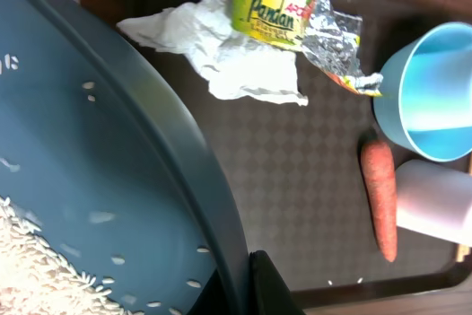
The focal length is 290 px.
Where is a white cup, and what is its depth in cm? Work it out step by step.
Pixel: (456, 206)
Edge pixels: (443, 239), (462, 172)
Span in the image = √((462 - 443)² + (239 - 172)²) = 70 px
Physical span ≈ 6.4 cm
Depth = focal length × physical span / span in the image = 290 × 6.4 / 70 = 26.5 cm
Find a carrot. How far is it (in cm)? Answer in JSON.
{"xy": [378, 167], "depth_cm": 27.1}
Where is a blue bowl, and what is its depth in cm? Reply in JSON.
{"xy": [443, 144], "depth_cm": 28.1}
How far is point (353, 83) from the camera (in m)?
0.222
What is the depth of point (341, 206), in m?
0.295
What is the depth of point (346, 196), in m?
0.295
